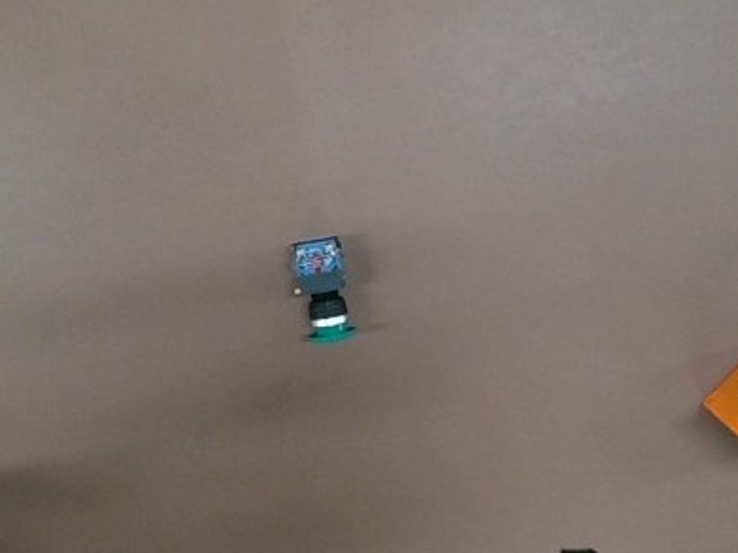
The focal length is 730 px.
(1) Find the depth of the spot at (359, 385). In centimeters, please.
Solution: 59.2 cm.
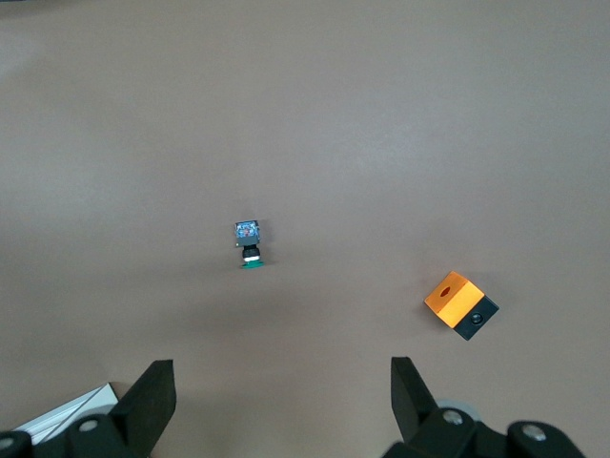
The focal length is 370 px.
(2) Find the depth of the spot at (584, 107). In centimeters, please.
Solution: 58.8 cm.
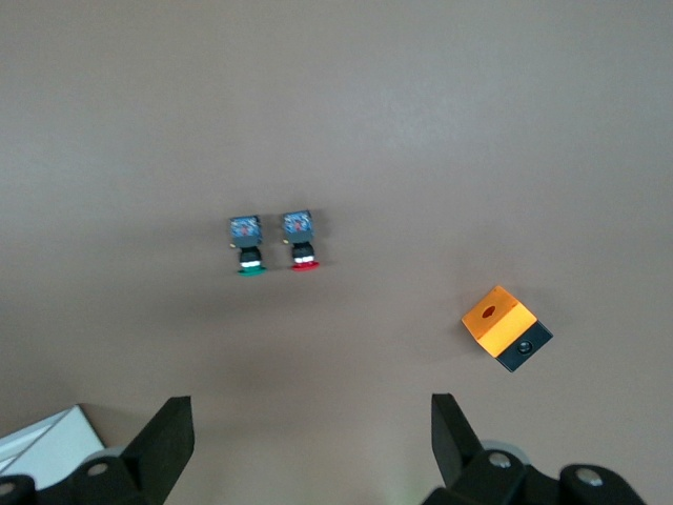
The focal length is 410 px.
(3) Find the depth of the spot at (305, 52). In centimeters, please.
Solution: 50.0 cm.
